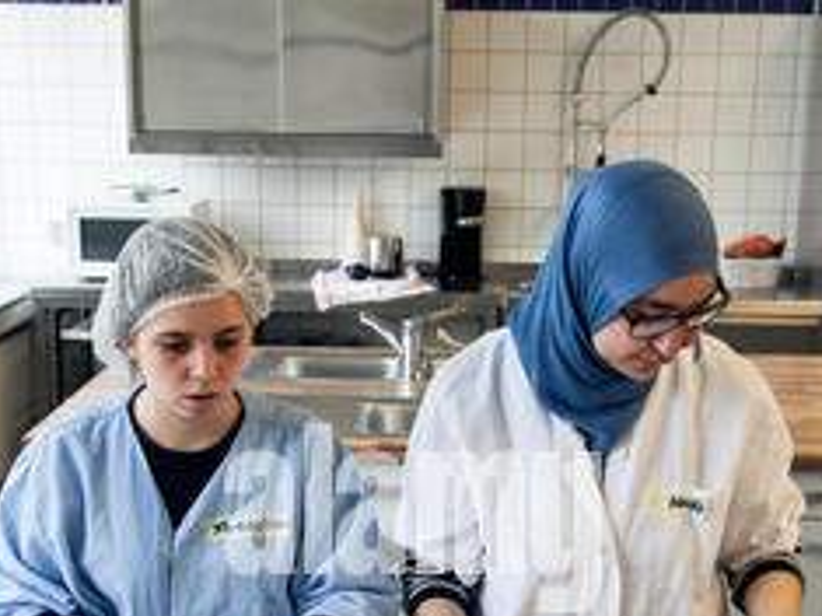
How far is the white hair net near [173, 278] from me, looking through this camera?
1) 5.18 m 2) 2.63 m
2)
